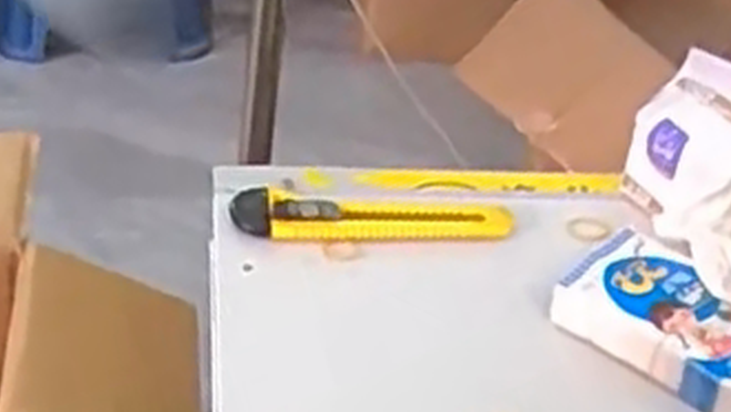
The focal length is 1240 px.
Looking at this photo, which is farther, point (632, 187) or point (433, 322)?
point (632, 187)

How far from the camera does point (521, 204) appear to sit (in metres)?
0.67

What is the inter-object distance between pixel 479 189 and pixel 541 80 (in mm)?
395

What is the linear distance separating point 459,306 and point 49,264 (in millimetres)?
316

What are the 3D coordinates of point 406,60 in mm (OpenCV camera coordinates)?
(70, -249, 2130)

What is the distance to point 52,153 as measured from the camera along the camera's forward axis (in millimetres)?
1827

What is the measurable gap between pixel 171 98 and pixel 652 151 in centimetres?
134.8

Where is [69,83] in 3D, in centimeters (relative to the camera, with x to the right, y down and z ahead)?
(-46.7, -19.4, 193.7)

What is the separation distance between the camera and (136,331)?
0.83m

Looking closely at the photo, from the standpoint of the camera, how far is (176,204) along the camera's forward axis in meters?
1.82

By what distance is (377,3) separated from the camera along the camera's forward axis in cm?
209.8

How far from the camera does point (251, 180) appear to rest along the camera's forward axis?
0.67 metres

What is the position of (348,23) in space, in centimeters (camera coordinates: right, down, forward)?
(-2.9, -31.8, 215.5)

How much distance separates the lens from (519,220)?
26.02 inches

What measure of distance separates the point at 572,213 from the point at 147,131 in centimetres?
128.1

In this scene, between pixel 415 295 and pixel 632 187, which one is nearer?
pixel 415 295

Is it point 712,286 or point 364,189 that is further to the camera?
point 364,189

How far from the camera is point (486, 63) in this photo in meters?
1.09

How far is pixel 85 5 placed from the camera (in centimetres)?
216.2

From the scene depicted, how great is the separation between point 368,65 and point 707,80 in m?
1.47

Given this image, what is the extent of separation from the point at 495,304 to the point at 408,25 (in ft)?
5.14
